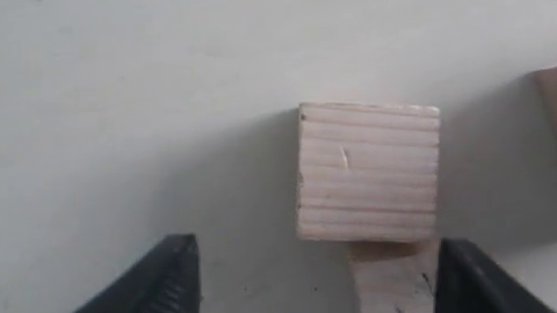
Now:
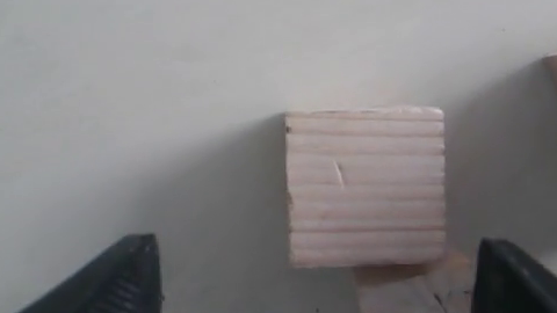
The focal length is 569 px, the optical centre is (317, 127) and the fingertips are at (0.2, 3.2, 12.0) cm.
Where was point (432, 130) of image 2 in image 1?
[429, 125]
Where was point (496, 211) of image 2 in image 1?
[483, 209]
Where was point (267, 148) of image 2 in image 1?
[281, 140]
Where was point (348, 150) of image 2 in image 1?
[354, 139]
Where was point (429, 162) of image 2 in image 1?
[425, 154]
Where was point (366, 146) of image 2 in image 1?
[370, 136]
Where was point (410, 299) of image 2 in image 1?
[399, 276]
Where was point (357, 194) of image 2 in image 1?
[360, 177]
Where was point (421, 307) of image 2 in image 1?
[409, 284]
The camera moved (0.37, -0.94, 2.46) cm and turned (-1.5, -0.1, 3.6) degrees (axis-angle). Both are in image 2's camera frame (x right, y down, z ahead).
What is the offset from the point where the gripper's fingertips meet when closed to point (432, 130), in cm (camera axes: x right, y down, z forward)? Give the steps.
Same point in image 1: (429, 125)
Lens distortion: small
Without the rotation = (429, 125) rotated by (1.5, 0.1, -3.6) degrees = (429, 103)
Shift in y = 103 - 130 = -27 px
Pixels from centre = 103 - 127 = -24 px
Depth = (focal length × move down - pixels from centre × move ahead) / shift = (569 × (-0.94) - (-24) × 2.46) / (-27) = (-534.86 - (-59.04)) / (-27) = -475.82 / (-27) = 17.6 cm
Right of the camera = (x - centre x) × depth / focal length = (432 - 317) × 17.6 / 569 = 3.6 cm
Down from the camera = (y - centre y) × depth / focal length = (130 - 127) × 17.6 / 569 = 0.1 cm
From the fingertips = (right, down, depth) - fingertips = (3.6, 0.1, 17.6) - (0.2, 3.2, 12.0) = (3.4, -3.1, 5.6) cm
Between the fingers? no
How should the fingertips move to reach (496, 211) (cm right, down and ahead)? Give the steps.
Same point in image 1: (483, 209)
Lens distortion: small
Without the rotation = (483, 209) rotated by (1.5, 0.1, -3.6) degrees = (488, 183)
Shift in y = 183 - 211 = -28 px
Pixels from centre = 183 - 127 = 56 px
Depth = (focal length × move down - pixels from centre × move ahead) / shift = (569 × (-0.94) - 56 × 2.46) / (-28) = (-534.86 - 137.76) / (-28) = -672.62 / (-28) = 24.0 cm
Right of the camera = (x - centre x) × depth / focal length = (496 - 317) × 24.0 / 569 = 7.6 cm
Down from the camera = (y - centre y) × depth / focal length = (211 - 127) × 24.0 / 569 = 3.5 cm
From the fingertips = (right, down, depth) - fingertips = (7.6, 3.5, 24.0) - (0.2, 3.2, 12.0) = (7.4, 0.3, 12.0) cm
Between the fingers? no
